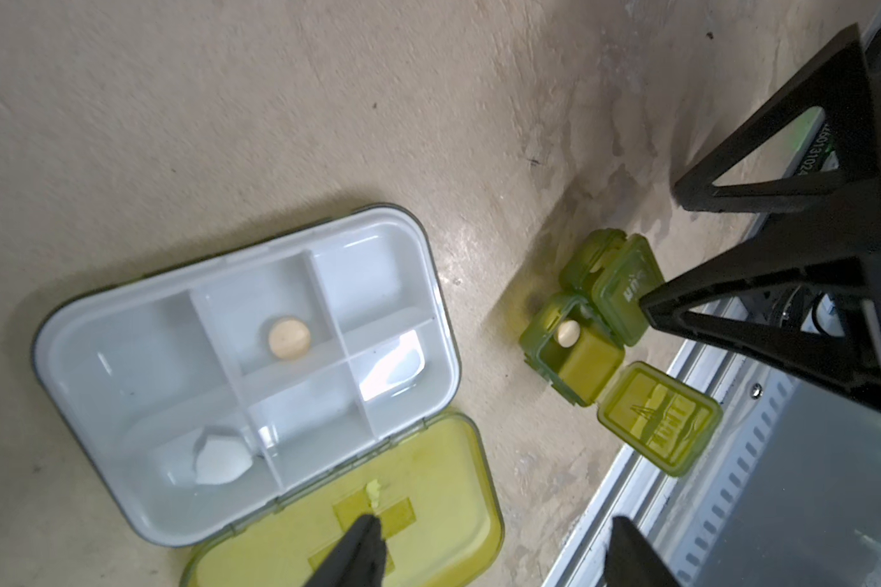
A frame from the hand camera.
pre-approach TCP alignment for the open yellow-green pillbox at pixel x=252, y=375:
2.7 inches to the left / 0.6 inches up
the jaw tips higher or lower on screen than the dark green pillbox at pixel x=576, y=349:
lower
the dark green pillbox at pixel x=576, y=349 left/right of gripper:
right
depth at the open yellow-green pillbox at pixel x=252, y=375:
4.8 inches
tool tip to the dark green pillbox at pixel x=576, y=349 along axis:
3.2 inches
